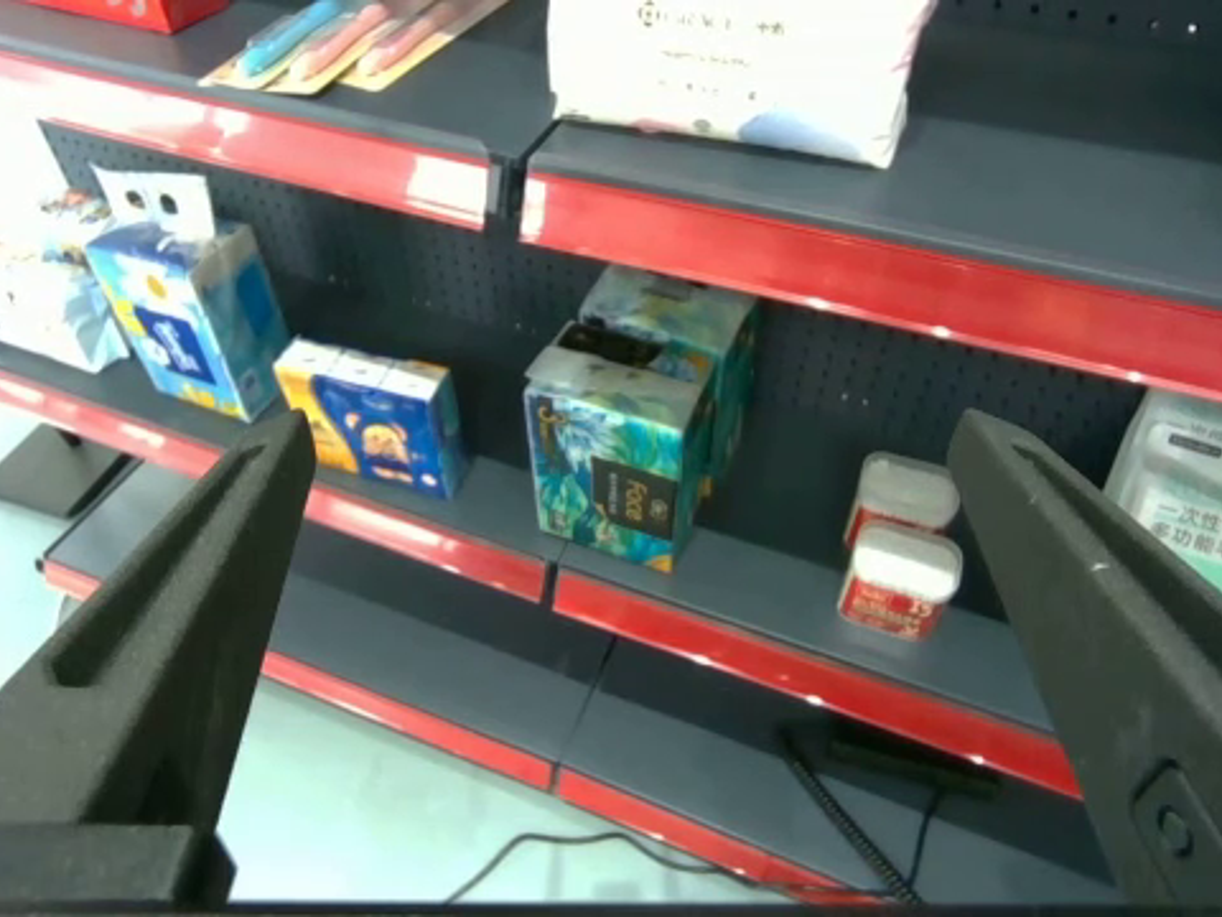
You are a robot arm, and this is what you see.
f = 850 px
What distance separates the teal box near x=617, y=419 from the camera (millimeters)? about 618 millimeters
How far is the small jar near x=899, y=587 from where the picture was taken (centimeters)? about 66 centimeters
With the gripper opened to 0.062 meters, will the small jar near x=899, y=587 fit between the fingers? no
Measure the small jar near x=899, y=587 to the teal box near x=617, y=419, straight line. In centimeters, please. about 26 centimeters
